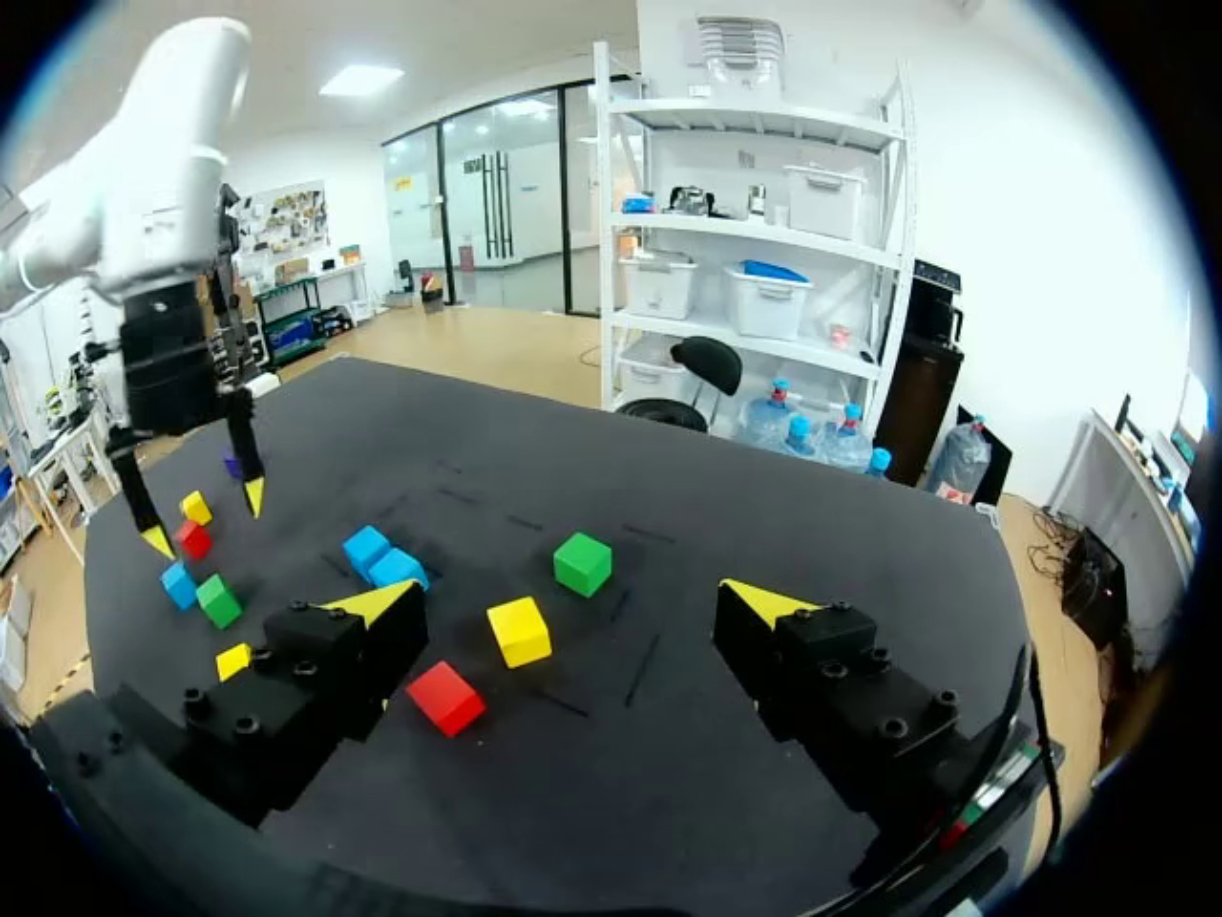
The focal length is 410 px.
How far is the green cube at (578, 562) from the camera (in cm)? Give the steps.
Physical size ≈ 4.2 cm
Endpoints: (555, 551), (608, 577)
Size in pixels = √((608 − 555)² + (577 − 551)²) = 59 px
Depth = focal length × physical size ÷ size in pixels = 410 × 4.2 ÷ 59 = 29.2 cm
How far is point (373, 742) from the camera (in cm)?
16.9
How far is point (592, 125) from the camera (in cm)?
250.9
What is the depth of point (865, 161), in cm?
104.5
